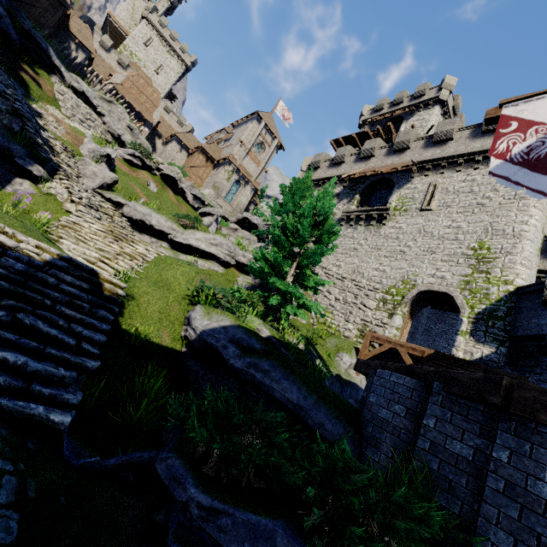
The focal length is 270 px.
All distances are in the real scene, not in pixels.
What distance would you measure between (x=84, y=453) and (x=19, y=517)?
4.23ft

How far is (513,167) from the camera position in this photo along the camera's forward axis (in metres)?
5.32

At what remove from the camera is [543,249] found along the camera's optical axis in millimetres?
17078

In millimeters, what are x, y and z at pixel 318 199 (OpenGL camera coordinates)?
(2087, 3438, -12719)

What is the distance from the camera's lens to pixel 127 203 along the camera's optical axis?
53.2ft

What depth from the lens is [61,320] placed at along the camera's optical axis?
4996mm

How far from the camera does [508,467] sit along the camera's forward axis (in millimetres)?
3648

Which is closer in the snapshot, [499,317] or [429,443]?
[429,443]

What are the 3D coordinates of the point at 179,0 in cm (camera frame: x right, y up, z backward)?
(-2001, 5785, -5794)

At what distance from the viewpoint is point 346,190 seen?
24797 millimetres

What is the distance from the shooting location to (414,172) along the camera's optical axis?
20.5 meters

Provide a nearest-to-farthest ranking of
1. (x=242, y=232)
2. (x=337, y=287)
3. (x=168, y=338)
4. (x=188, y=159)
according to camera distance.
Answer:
(x=168, y=338)
(x=337, y=287)
(x=242, y=232)
(x=188, y=159)

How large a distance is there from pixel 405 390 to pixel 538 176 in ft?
15.2

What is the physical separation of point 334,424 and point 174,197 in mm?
24784

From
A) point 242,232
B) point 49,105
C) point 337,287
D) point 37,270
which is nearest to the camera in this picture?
point 37,270

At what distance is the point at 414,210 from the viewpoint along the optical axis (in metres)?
19.2

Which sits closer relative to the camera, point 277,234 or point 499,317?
point 277,234

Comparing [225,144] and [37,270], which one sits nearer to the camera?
[37,270]

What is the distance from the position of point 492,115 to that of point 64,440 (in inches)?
416

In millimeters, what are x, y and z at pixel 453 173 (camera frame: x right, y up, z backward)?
(12365, 6902, -18797)

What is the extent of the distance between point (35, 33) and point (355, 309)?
1268 inches

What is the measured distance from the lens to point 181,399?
4832 millimetres

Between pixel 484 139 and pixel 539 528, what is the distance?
21930 mm
